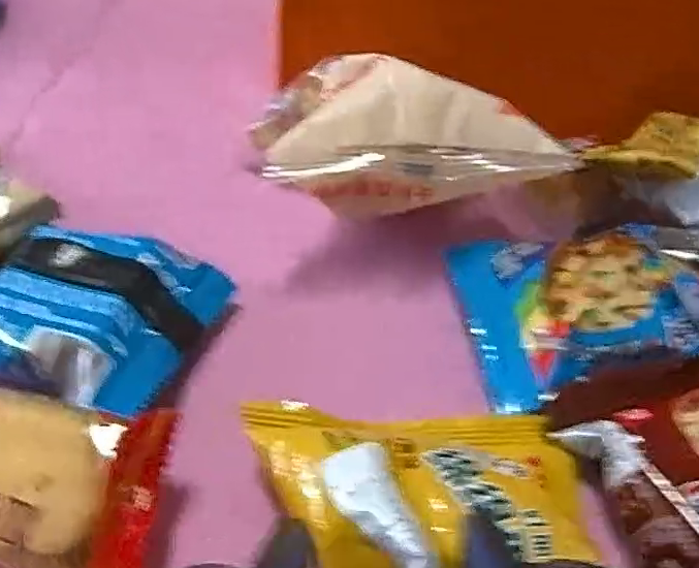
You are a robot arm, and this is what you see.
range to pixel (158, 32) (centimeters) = 40
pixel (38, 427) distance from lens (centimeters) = 18
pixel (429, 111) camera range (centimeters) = 24
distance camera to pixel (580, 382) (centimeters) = 21
